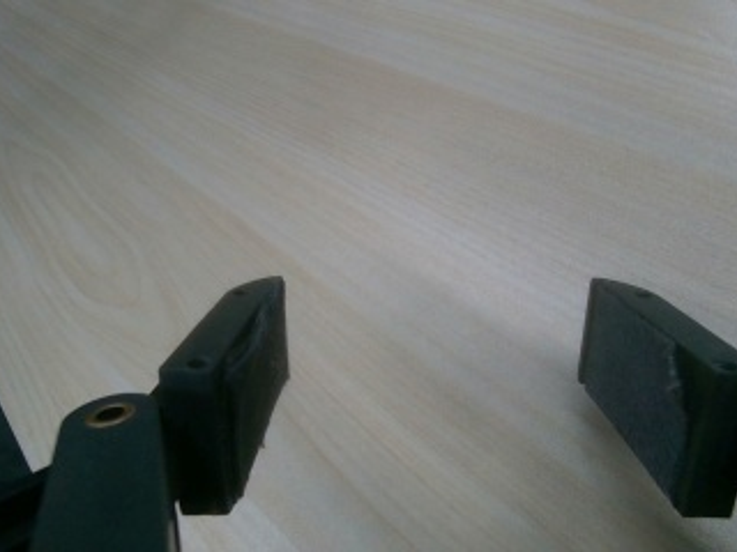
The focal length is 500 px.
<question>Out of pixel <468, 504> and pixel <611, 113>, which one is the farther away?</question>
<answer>pixel <611, 113></answer>
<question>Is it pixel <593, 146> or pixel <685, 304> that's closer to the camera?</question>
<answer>pixel <685, 304></answer>
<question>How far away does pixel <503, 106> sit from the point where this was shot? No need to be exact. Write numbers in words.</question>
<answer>sixteen centimetres</answer>
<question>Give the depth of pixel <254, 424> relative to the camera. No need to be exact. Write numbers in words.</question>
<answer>eight centimetres</answer>
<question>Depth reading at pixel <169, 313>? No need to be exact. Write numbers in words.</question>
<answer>eighteen centimetres</answer>
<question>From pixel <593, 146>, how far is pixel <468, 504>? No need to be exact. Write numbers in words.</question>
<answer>eleven centimetres</answer>
